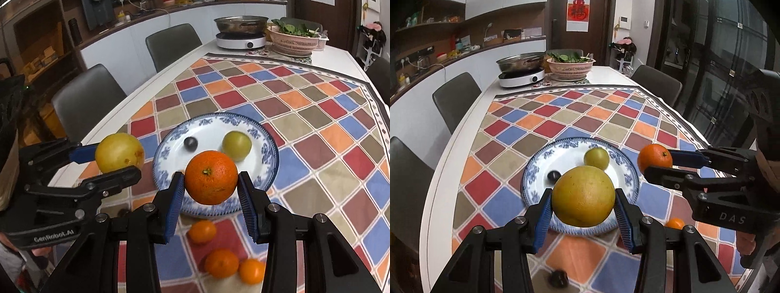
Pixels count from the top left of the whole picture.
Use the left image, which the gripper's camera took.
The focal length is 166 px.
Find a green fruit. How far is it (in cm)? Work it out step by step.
Pixel: (237, 145)
Edge pixels: (225, 135), (247, 154)
Apparent size = sqrt((247 - 225)^2 + (154 - 135)^2) = 29 px
Real size: about 4.6 cm
Depth = focal length * real size / apparent size = 166 * 4.6 / 29 = 26.3 cm
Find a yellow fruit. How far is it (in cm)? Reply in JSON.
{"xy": [120, 152], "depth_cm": 12.3}
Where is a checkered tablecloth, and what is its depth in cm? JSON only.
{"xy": [316, 134], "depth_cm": 28.8}
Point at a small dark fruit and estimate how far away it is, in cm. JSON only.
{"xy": [191, 144], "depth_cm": 29.2}
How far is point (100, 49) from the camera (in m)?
0.734
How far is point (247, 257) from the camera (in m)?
0.164
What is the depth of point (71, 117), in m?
0.597
